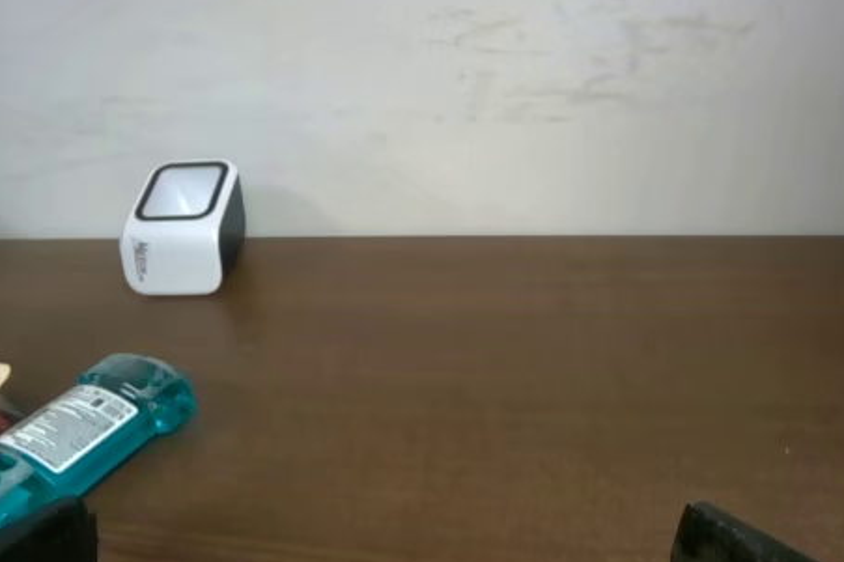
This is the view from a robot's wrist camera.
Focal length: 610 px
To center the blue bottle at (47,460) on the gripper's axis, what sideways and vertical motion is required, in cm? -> 17.5 to the left and 13.0 down
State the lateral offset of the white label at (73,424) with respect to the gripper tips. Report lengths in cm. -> 17.2 to the left
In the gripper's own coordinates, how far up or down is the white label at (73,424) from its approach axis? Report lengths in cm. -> 12.7 down
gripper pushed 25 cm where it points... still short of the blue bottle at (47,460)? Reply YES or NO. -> NO.
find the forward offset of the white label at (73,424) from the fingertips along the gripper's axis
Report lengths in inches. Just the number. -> 8.1
